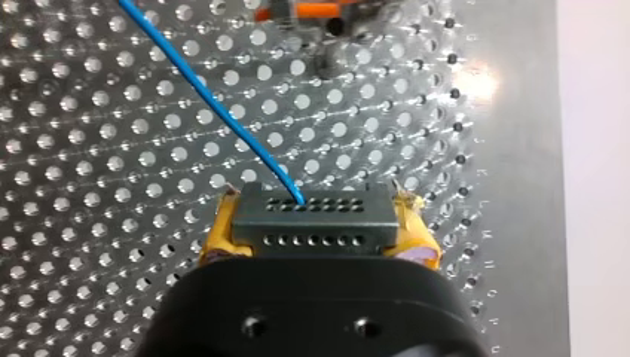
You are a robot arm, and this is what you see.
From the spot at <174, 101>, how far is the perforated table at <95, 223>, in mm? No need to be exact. 94
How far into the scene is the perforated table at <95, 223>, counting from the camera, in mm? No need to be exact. 289
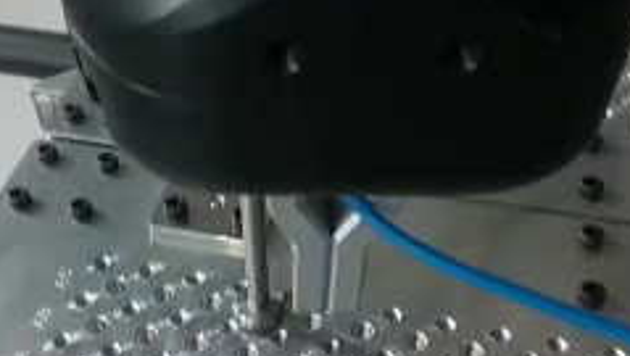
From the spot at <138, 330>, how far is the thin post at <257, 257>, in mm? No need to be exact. 59
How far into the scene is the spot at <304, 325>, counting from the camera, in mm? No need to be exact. 300
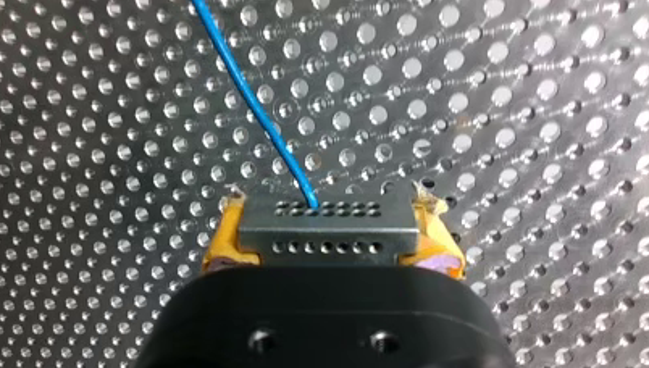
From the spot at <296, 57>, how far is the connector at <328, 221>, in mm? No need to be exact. 158
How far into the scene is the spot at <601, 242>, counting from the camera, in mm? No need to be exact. 235
